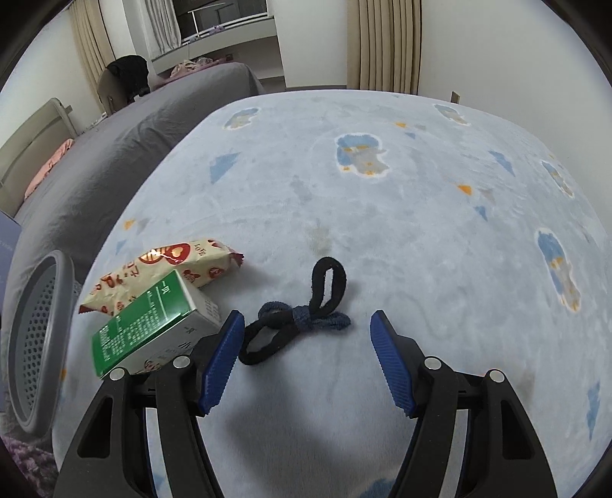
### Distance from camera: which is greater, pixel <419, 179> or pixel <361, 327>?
Pixel <419, 179>

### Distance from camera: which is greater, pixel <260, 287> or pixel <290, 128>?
Pixel <290, 128>

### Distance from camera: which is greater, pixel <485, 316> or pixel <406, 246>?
Pixel <406, 246>

